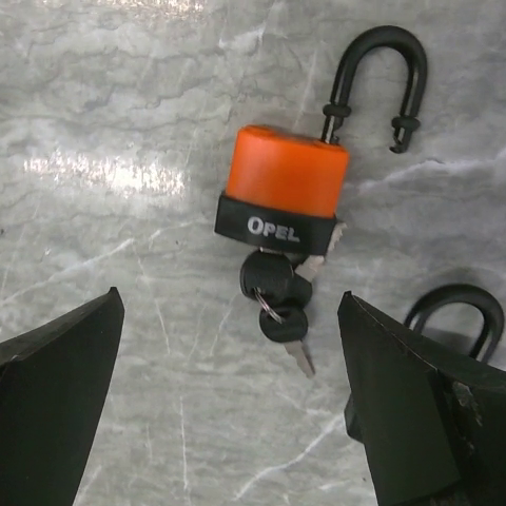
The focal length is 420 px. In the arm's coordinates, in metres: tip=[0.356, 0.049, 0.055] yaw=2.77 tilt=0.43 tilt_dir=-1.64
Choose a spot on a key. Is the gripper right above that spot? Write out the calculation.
Key: at (277, 300)
Going straight down, the gripper lands at: (241, 263)
Gap right in the picture ≈ 0.015 m
Gap up in the picture ≈ -0.019 m
Picture right, in the arm's axes = (cos(yaw), sin(yaw)) = (cos(2.77), sin(2.77)) = (-0.932, 0.363)
Picture up, in the arm's axes = (-sin(yaw), cos(yaw)) = (-0.363, -0.932)
Move = gap right · picture right + gap up · picture up = 0.015 · (-0.932, 0.363) + (-0.019) · (-0.363, -0.932) = (-0.007, 0.023) m
New position = tip + move = (0.356, 0.049) + (-0.007, 0.023) = (0.349, 0.072) m
Length of the move = √((-0.007)² + 0.023²) = 0.024 m
Lined up (within 0.02 m)? 0.024 ≥ 0.02, so no
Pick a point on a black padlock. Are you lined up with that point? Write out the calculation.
Black padlock: at (458, 310)
Going straight down, the gripper lands at: (241, 263)
Gap right in the picture ≈ 0.097 m
Gap up in the picture ≈ -0.026 m
Picture right, in the arm's axes = (cos(yaw), sin(yaw)) = (cos(2.77), sin(2.77)) = (-0.932, 0.363)
Picture up, in the arm's axes = (-sin(yaw), cos(yaw)) = (-0.363, -0.932)
Move = gap right · picture right + gap up · picture up = 0.097 · (-0.932, 0.363) + (-0.026) · (-0.363, -0.932) = (-0.081, 0.059) m
New position = tip + move = (0.356, 0.049) + (-0.081, 0.059) = (0.275, 0.108) m
Length of the move = √((-0.081)² + 0.059²) = 0.100 m
Lined up (within 0.02 m)? 0.100 ≥ 0.02, so no
